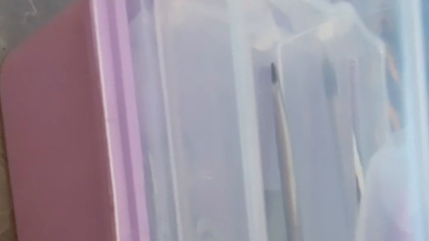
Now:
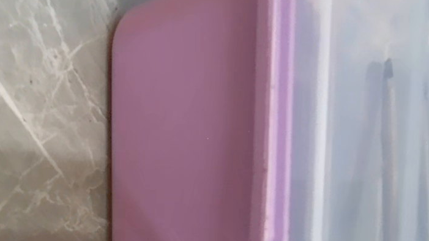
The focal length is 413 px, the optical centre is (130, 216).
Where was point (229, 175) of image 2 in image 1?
[100, 213]
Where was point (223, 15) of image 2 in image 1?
[72, 50]
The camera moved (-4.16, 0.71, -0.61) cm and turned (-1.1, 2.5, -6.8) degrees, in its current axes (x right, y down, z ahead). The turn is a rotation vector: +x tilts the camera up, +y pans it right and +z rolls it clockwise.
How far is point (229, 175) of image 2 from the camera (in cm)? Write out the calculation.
In image 1: (100, 213)
Lens distortion: small
Without the rotation = (100, 213) rotated by (1.1, -2.5, 6.8) degrees = (83, 200)
Disparity in x = 83 − 229 = -146 px
Pixels from centre = 83 − 130 = -47 px
Depth = (focal length × move right − pixels from centre × move ahead) ÷ disparity = (413 × (-4.16) − (-47) × (-0.61)) ÷ (-146) = (-1718.08 − 28.67) ÷ (-146) = -1746.75 ÷ (-146) = 12.0 cm
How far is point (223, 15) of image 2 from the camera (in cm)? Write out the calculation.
In image 1: (72, 50)
Lens distortion: small, but non-square pixels can throw off triangulation
Depth by eye ≈ 11.6 cm
